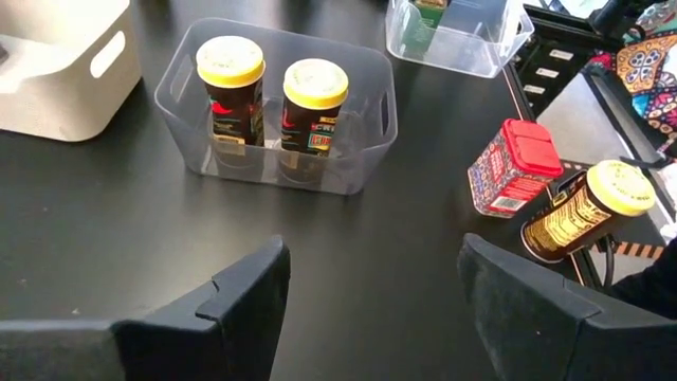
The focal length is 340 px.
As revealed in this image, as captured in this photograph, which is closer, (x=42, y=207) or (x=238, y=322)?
(x=238, y=322)

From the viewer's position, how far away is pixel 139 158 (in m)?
0.32

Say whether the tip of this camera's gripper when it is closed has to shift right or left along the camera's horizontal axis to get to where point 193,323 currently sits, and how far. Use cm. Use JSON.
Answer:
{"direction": "left", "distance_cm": 3.5}

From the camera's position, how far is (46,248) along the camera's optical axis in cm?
26.0

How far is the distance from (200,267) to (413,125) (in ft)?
0.96

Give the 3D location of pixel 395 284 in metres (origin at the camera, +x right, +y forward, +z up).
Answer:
(0.047, 0.300, -0.079)

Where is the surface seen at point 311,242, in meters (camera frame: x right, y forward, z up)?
(-0.027, 0.308, -0.044)

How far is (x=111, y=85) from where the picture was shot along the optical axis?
0.32 meters

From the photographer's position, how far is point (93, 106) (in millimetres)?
303

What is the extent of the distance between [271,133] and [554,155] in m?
0.28

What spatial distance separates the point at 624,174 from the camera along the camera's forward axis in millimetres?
278

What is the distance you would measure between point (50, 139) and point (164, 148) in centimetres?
9.9

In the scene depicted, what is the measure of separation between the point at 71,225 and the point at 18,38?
0.25 metres

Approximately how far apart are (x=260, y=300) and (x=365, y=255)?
0.24m

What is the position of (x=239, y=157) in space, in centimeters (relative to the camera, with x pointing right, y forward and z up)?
(-8.8, 29.6, 3.2)

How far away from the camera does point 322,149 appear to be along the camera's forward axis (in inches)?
12.10

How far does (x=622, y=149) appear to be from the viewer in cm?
197.4

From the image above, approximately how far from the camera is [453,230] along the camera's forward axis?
0.35 meters

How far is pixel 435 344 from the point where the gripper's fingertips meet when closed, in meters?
0.21

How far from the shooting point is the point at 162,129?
13.64 inches

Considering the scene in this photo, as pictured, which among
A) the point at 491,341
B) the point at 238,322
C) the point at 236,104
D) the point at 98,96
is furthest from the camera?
the point at 98,96

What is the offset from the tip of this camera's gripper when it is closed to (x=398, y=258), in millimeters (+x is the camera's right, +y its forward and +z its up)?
(42, 206, -40)

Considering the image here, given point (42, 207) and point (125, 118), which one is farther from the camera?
point (125, 118)

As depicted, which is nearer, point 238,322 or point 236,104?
point 238,322

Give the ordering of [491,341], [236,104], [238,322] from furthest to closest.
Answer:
[236,104] → [491,341] → [238,322]

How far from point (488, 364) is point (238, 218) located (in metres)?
0.24

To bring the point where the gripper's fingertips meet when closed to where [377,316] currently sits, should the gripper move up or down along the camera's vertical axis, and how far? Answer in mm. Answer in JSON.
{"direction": "down", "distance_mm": 81}
